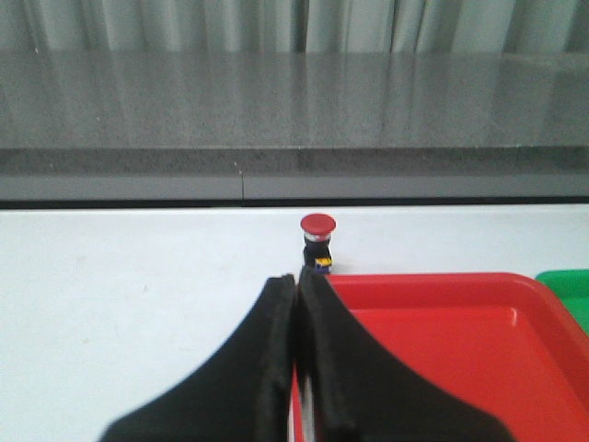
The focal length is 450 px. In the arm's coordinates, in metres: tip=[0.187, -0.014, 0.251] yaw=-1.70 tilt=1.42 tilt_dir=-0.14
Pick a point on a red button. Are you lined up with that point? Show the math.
Red button: pixel (319, 225)
Going straight down, the gripper lands: below the picture
Gap right in the picture ≈ 0.043 m
Gap up in the picture ≈ 0.325 m
Picture right, in the arm's axes = (cos(yaw), sin(yaw)) = (cos(-1.70), sin(-1.70)) = (-0.129, -0.992)
Picture up, in the arm's axes = (-sin(yaw), cos(yaw)) = (0.992, -0.129)
Move = gap right × picture right + gap up × picture up = 0.043 × (-0.129, -0.992) + 0.325 × (0.992, -0.129) = (0.317, -0.085) m
New position = tip + move = (0.187, -0.014) + (0.317, -0.085) = (0.504, -0.099) m
Length of the move = √(0.317² + (-0.085)²) = 0.328 m
Lined up (within 0.02 m)? 0.328 ≥ 0.02, so no
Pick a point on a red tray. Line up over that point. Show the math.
Red tray: pixel (493, 338)
Going straight down, the gripper lands: below the picture
Gap right in the picture ≈ 0.214 m
Gap up in the picture ≈ 0.234 m
Picture right, in the arm's axes = (cos(yaw), sin(yaw)) = (cos(-1.70), sin(-1.70)) = (-0.129, -0.992)
Picture up, in the arm's axes = (-sin(yaw), cos(yaw)) = (0.992, -0.129)
Move = gap right × picture right + gap up × picture up = 0.214 × (-0.129, -0.992) + 0.234 × (0.992, -0.129) = (0.205, -0.242) m
New position = tip + move = (0.187, -0.014) + (0.205, -0.242) = (0.392, -0.256) m
Length of the move = √(0.205² + (-0.242)²) = 0.317 m
Already lined up (within 0.02 m)? 0.317 ≥ 0.02, so no
